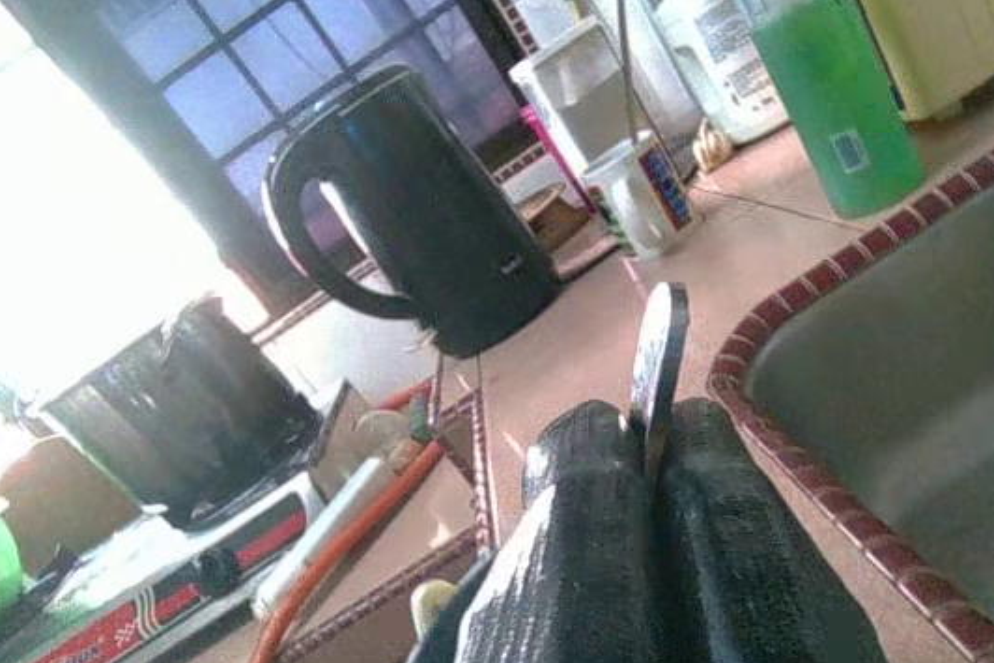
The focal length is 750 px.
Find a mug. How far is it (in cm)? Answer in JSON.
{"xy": [632, 182], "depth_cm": 64.1}
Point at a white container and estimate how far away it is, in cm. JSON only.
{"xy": [703, 23], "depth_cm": 75.8}
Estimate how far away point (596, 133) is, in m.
0.831
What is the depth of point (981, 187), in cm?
45.1
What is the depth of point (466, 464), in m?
0.656
